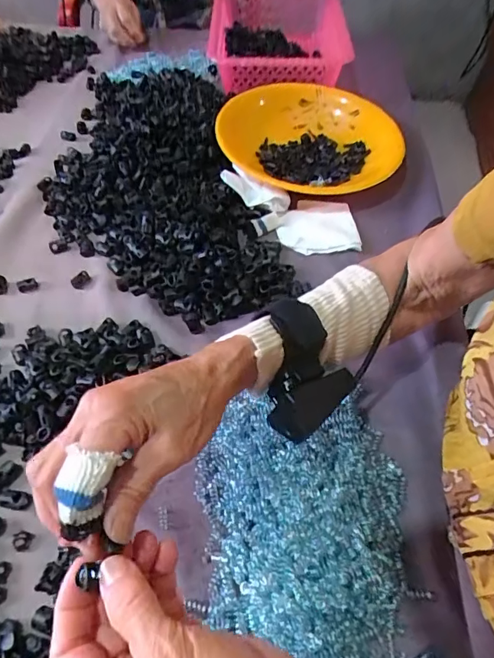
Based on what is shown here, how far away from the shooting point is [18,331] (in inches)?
18.27

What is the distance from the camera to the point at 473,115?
1715mm

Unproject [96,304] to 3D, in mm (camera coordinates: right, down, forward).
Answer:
(-160, -26, 486)

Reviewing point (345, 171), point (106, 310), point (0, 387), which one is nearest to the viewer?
point (0, 387)

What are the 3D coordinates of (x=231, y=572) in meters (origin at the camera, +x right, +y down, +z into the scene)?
(-0.011, 0.171, 0.322)

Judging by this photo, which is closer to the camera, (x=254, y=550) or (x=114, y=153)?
(x=254, y=550)

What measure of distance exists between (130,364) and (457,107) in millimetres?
1763

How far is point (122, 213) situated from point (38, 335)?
0.17 meters

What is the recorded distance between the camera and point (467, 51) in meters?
1.56

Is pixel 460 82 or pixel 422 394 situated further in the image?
pixel 460 82

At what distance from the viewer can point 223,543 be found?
33.6 cm

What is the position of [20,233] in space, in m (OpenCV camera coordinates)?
(-0.270, -0.114, 0.547)

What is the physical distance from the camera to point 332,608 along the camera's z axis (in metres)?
0.30

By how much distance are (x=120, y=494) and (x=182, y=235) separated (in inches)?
13.03

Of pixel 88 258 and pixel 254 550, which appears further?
pixel 88 258

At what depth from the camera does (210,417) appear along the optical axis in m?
0.26

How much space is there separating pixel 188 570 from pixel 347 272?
0.834ft

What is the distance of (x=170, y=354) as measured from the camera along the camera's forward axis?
42.8 centimetres

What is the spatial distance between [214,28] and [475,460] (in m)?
0.80

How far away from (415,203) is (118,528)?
0.53 m

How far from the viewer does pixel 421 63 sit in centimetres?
150.3

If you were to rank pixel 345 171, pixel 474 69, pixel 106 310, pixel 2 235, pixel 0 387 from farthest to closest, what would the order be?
pixel 474 69, pixel 345 171, pixel 2 235, pixel 106 310, pixel 0 387

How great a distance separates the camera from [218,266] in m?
0.48
